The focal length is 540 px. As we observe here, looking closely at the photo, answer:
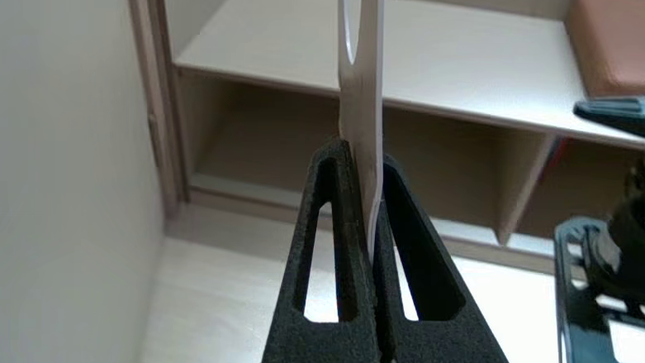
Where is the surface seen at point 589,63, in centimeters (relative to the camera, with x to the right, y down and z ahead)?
(57.0, -25.3, 117.4)

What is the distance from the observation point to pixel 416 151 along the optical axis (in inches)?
58.35

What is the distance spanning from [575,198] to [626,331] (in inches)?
35.90

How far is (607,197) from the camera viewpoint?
1.44 m

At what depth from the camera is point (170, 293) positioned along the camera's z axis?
1184 mm

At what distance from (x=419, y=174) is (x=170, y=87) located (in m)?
0.66

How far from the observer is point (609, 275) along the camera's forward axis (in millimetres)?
599

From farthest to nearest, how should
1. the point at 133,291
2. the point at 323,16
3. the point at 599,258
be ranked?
1. the point at 323,16
2. the point at 133,291
3. the point at 599,258

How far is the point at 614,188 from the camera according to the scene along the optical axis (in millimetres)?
1458

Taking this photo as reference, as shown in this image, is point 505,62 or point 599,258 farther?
point 505,62

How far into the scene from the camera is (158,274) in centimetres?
121.2

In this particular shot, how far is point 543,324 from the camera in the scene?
48.18 inches

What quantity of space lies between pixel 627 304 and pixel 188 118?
0.94 meters

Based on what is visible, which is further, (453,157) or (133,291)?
(453,157)

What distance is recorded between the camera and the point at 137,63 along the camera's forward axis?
1.01m

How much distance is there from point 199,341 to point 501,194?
0.79 metres

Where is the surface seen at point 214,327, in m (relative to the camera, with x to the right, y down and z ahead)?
(-0.231, 0.310, 1.149)

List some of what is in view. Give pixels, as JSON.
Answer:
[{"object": "sign", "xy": [362, 75]}]
